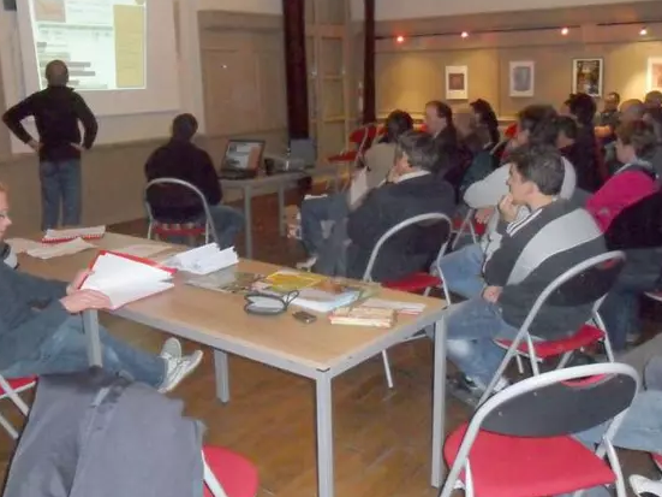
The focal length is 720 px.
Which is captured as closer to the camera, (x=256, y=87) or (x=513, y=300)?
(x=513, y=300)

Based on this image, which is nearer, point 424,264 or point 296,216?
point 424,264

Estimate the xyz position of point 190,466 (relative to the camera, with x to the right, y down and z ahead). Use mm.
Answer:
(-281, 434, 1427)

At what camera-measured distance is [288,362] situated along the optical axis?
194 cm

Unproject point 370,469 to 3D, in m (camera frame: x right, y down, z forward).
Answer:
(0.15, 0.84, 2.74)

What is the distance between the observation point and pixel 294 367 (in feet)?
6.33

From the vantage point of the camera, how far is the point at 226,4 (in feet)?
26.5

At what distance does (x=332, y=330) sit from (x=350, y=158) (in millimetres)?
5907

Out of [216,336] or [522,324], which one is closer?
[216,336]

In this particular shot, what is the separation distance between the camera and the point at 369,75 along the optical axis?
1000 centimetres

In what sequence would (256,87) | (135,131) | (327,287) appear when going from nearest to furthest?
(327,287), (135,131), (256,87)

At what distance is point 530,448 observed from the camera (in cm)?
192

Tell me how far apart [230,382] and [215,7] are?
558 cm

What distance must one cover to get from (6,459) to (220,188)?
101 inches

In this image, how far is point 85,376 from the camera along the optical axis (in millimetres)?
1476

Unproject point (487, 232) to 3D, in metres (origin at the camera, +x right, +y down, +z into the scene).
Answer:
(0.75, -0.07, 3.47)

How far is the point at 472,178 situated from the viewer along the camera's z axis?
5082mm

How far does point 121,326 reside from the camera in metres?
4.28

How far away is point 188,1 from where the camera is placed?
7735 mm

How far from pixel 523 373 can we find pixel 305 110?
6.32m

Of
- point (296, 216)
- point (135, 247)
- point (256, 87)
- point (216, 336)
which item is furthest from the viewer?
point (256, 87)

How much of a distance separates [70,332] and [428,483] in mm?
1406

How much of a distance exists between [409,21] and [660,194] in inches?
266
